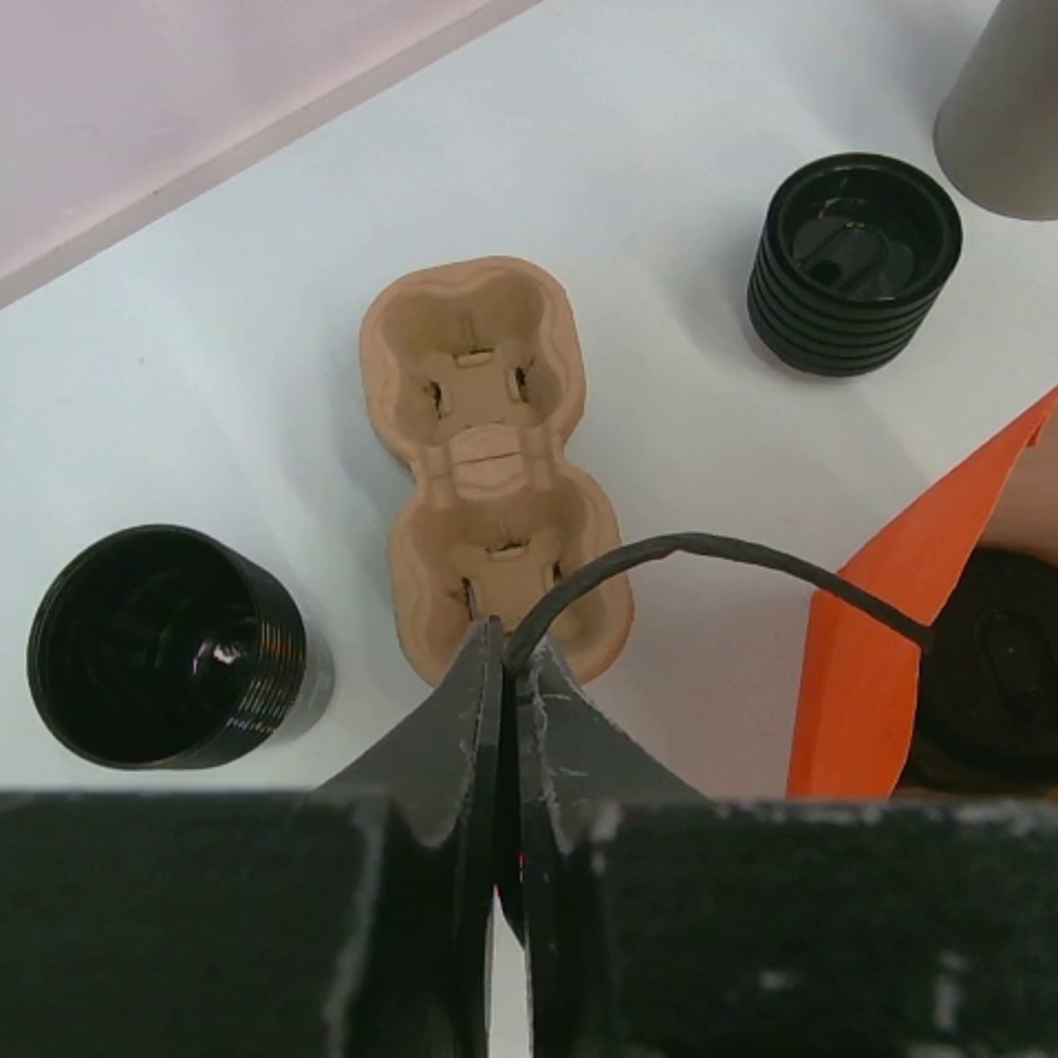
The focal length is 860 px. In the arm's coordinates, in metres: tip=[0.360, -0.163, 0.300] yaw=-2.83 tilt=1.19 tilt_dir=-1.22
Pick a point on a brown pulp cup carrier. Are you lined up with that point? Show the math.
Brown pulp cup carrier: at (470, 347)
Spot straight below the gripper: (568, 749)
Error right in the picture ~ -0.046 m
Error up in the picture ~ 0.205 m
Picture right, in the arm's axes = (cos(yaw), sin(yaw)) = (cos(-2.83), sin(-2.83)) = (-0.952, -0.307)
Picture up, in the arm's axes = (-sin(yaw), cos(yaw)) = (0.307, -0.952)
Move = error right * picture right + error up * picture up = -0.046 * (-0.952, -0.307) + 0.205 * (0.307, -0.952) = (0.107, -0.181) m
Goal = tip + move = (0.360, -0.163) + (0.107, -0.181) = (0.467, -0.344) m
Length of the move = sqrt(0.107**2 + (-0.181)**2) = 0.210 m
Lined up (within 0.02 m)? 0.210 >= 0.02, so no
